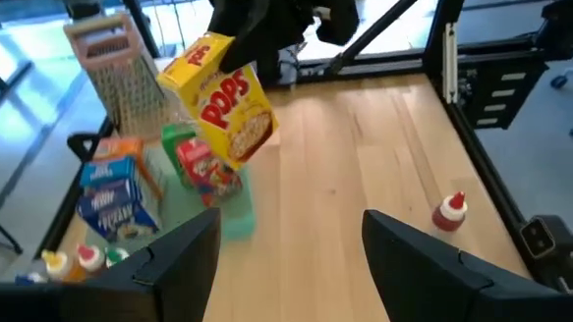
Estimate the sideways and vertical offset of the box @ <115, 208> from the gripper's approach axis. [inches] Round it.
8 in to the left; 6 in down

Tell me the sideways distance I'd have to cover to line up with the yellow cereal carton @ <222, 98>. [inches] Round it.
2 in to the left

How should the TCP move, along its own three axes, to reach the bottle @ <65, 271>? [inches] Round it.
10 in to the left; 8 in down; 9 in forward

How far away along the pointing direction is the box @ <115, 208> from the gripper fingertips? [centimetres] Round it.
29 cm

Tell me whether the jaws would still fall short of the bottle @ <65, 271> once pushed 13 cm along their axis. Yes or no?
yes

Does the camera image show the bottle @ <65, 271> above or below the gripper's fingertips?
below

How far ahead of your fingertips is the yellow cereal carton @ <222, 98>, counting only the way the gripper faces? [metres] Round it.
0.20 m

